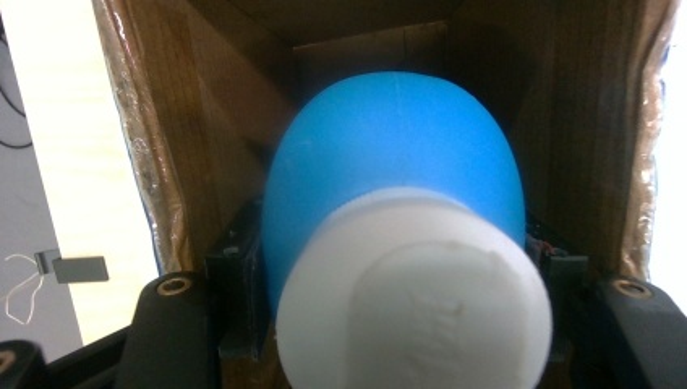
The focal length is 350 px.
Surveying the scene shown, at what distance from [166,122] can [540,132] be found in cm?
9.1

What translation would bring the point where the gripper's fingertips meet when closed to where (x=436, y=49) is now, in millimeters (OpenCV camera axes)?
(47, -96, 99)

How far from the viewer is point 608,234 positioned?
0.206ft

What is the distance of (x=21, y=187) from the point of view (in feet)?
1.125

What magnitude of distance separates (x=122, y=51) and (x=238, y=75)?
0.049m

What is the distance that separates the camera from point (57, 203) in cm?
27.7

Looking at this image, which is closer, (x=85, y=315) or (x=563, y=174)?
(x=563, y=174)

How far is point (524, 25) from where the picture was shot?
10.1 cm

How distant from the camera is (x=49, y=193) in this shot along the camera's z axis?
27.6 cm

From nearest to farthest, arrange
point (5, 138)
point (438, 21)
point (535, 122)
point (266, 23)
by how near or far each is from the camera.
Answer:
point (535, 122), point (266, 23), point (438, 21), point (5, 138)

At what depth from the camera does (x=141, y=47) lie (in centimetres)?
7.0

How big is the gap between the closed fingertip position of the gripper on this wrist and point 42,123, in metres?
0.287

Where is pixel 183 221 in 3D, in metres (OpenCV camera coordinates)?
(-0.032, 0.005, 0.070)

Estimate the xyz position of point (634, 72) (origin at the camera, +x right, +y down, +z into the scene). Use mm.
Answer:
(51, -22, 61)

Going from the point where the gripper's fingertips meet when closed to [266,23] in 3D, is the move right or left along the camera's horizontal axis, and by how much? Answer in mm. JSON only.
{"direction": "left", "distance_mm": 44}

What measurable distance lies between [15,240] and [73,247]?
132mm

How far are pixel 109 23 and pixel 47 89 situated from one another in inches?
10.40

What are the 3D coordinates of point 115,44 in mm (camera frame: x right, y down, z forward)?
(-43, -28, 66)

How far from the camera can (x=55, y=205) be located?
278 millimetres

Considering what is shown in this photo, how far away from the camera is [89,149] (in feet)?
0.868

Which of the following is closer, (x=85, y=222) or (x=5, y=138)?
(x=85, y=222)

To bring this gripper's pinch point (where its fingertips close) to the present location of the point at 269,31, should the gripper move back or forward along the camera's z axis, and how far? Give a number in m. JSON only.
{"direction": "forward", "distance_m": 0.051}

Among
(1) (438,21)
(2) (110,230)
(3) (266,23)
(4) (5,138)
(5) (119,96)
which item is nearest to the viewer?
(5) (119,96)

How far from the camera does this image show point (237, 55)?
11.9 centimetres

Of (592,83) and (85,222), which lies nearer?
(592,83)
